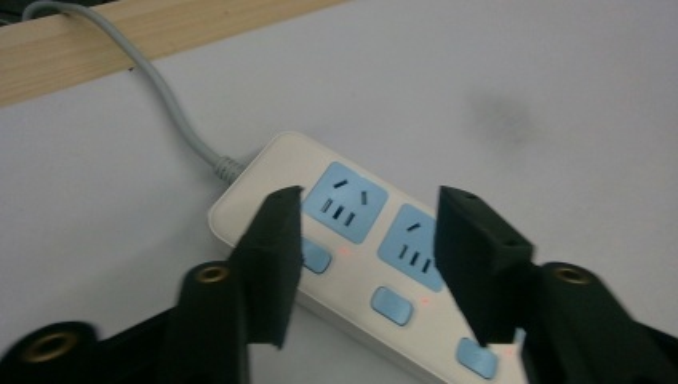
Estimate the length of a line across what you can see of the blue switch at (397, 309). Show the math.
Actual span ≈ 1.8 cm
Endpoints: (374, 295), (410, 317)
Span in pixels = sqrt((410 - 374)^2 + (317 - 295)^2) = 42 px
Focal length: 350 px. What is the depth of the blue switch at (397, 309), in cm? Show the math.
Depth = focal length * actual span / span in pixels = 350 * 1.8 / 42 = 15.0 cm
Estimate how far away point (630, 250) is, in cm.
22.4
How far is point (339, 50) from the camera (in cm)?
26.1
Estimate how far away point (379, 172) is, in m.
0.22
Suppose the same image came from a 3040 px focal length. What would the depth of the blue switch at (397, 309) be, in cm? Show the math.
Depth = focal length * actual span / span in pixels = 3040 * 1.8 / 42 = 130.3 cm
